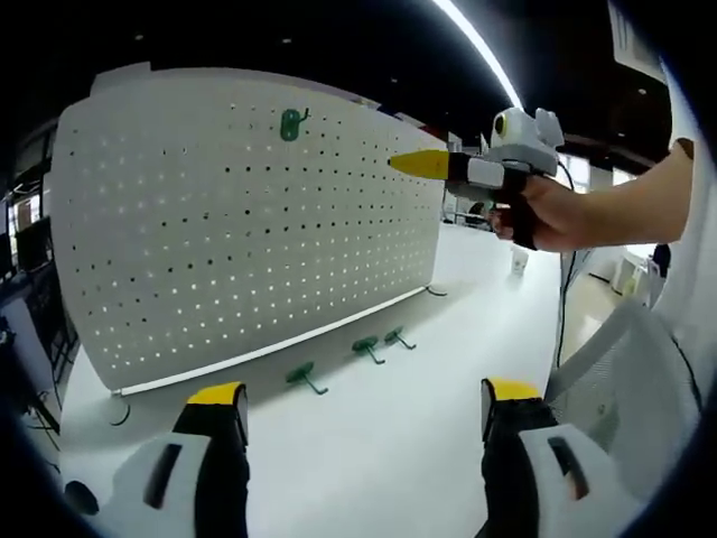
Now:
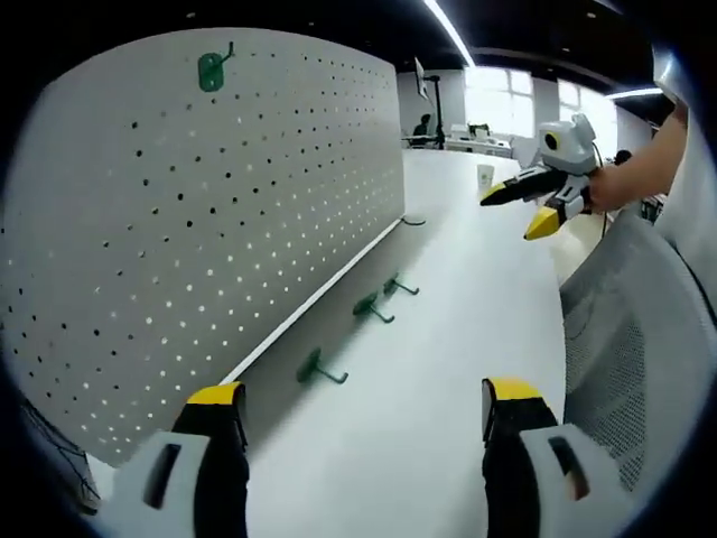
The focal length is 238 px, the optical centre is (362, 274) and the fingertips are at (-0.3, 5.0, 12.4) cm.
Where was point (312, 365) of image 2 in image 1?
[301, 373]
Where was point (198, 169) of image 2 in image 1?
[265, 198]
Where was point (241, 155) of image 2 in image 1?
[299, 196]
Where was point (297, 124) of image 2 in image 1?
[348, 183]
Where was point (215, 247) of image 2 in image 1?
[259, 258]
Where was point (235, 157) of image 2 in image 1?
[295, 197]
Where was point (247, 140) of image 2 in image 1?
[306, 186]
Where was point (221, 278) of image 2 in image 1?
[255, 282]
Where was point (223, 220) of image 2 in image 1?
[272, 240]
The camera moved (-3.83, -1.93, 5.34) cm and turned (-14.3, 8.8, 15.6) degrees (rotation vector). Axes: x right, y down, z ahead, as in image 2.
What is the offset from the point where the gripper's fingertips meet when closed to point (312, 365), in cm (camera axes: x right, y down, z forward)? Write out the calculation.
In image 1: (301, 373)
Lens distortion: too large to triangulate
Estimated depth ≈ 24.3 cm
Right of the camera ≈ -5.5 cm
Down from the camera ≈ 9.9 cm
Offset = (right, down, depth) - fingertips = (-5.5, 9.9, 24.3) - (-0.3, 5.0, 12.4) = (-5.2, 4.9, 11.9) cm
Between the fingers? no
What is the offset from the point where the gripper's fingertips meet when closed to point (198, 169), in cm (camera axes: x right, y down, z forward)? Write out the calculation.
In image 1: (265, 198)
Lens distortion: too large to triangulate
Estimated depth ≈ 15.4 cm
Right of the camera ≈ -14.1 cm
Down from the camera ≈ -9.0 cm
Offset = (right, down, depth) - fingertips = (-14.1, -9.0, 15.4) - (-0.3, 5.0, 12.4) = (-13.8, -14.0, 3.0) cm
Between the fingers? no
